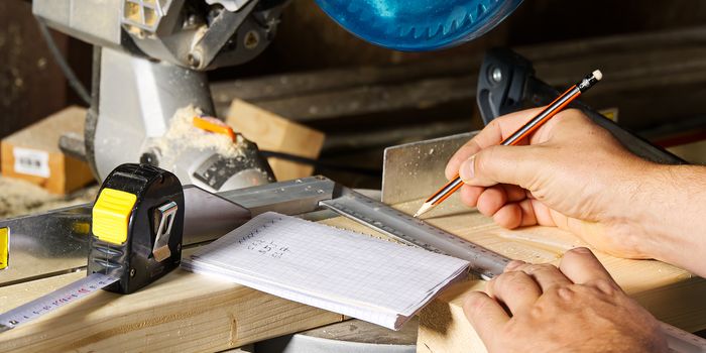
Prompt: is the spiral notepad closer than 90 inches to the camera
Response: Yes

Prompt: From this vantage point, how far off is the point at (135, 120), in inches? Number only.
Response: 50.7

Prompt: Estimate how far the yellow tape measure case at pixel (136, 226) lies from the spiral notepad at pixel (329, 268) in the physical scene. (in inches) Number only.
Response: 5.0

